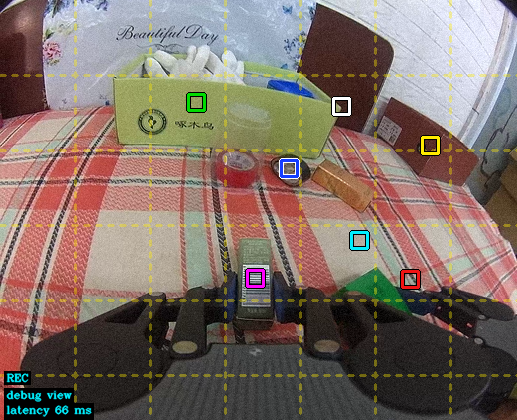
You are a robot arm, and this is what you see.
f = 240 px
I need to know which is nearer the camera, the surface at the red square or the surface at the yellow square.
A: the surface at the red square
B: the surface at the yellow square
A

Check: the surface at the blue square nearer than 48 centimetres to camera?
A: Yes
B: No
A

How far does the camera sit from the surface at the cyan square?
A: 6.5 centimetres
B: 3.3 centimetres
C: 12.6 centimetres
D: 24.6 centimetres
D

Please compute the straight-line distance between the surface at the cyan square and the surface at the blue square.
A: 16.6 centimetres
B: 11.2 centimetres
B

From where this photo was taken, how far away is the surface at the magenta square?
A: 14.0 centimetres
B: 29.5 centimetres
A

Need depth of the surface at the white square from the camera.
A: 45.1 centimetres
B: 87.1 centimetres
A

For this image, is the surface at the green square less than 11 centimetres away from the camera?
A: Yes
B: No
B

